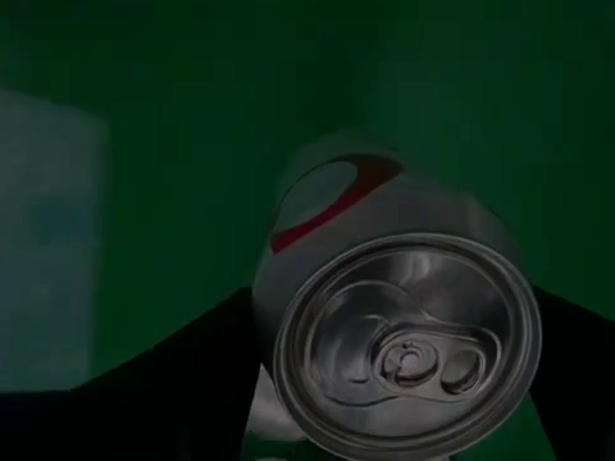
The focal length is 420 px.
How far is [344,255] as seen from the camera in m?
0.08

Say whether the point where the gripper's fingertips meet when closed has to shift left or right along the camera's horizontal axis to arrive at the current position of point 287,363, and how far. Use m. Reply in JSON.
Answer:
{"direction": "left", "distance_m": 0.023}

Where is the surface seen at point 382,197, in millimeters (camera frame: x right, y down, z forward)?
(17, -7, 92)

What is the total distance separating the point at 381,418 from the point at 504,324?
1.31 inches

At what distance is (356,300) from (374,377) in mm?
17

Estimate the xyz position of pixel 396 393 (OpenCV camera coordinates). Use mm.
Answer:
(19, 35, 87)

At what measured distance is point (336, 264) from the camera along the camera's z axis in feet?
0.27

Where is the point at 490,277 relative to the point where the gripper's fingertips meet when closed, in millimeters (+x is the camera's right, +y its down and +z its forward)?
(18, -11, -27)

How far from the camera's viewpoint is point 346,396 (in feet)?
0.29

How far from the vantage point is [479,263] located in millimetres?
81

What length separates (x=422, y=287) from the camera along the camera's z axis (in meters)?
0.08

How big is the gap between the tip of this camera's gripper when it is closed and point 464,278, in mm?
31

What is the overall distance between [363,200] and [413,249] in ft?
0.06

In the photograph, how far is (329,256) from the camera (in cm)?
8.2

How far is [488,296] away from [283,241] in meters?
0.05

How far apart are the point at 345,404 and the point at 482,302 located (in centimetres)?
3.6

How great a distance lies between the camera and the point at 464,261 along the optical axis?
0.267 feet

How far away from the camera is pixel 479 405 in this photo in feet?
0.28

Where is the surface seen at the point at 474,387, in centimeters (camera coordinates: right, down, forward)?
(3.5, 3.3, 8.5)

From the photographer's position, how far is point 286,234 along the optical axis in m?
0.10

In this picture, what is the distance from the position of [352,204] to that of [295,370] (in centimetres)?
3.8
